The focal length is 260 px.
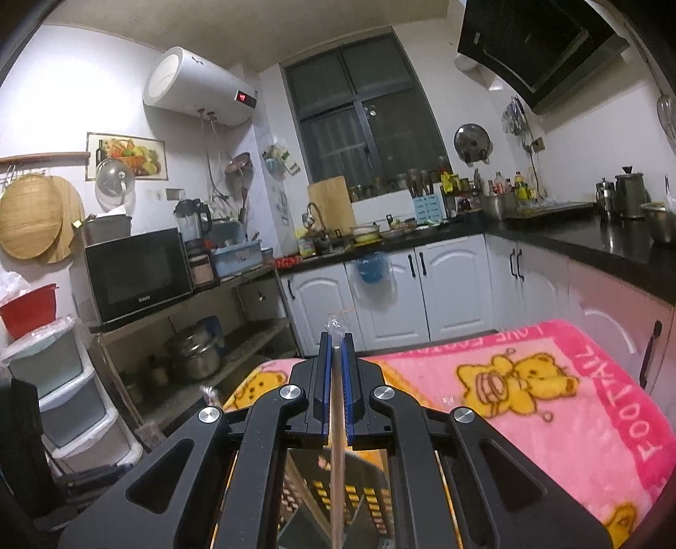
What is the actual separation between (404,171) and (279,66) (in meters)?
1.630

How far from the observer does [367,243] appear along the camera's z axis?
1559 mm

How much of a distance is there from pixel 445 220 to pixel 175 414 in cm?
189.1

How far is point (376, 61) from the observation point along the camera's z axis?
1715 millimetres

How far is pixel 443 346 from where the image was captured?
0.533 m

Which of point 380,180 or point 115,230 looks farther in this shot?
point 380,180

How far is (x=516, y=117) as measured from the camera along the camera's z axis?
1.150 m

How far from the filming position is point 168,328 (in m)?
1.152

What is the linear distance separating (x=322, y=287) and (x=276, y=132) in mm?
1470

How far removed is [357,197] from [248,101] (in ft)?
3.794

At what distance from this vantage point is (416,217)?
1.789 meters

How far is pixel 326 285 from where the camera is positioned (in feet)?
5.132

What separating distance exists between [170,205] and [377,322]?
144.7cm

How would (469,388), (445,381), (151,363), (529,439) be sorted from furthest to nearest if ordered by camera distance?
(151,363) → (445,381) → (469,388) → (529,439)

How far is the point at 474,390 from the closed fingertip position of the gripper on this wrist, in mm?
361

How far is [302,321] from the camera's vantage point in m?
1.671

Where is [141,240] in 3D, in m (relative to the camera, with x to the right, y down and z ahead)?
(-0.678, -0.129, 0.717)

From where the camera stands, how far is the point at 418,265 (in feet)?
4.536

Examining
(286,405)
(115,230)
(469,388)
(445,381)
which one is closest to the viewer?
(286,405)

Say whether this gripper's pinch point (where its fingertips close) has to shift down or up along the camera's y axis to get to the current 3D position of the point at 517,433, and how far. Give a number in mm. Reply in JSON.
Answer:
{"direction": "down", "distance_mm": 172}

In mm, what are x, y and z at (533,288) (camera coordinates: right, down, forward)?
(705, 39, 724)

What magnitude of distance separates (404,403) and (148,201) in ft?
5.161

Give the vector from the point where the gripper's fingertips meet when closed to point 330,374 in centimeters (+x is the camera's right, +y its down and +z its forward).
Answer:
(-0.3, -0.1, -3.9)

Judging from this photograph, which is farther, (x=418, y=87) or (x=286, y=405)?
(x=418, y=87)

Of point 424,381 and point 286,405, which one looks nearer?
point 286,405

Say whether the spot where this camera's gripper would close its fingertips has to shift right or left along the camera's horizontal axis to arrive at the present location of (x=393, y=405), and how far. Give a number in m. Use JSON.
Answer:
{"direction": "right", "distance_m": 0.017}

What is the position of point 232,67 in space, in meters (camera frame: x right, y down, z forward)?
(-0.955, -1.948, 1.664)
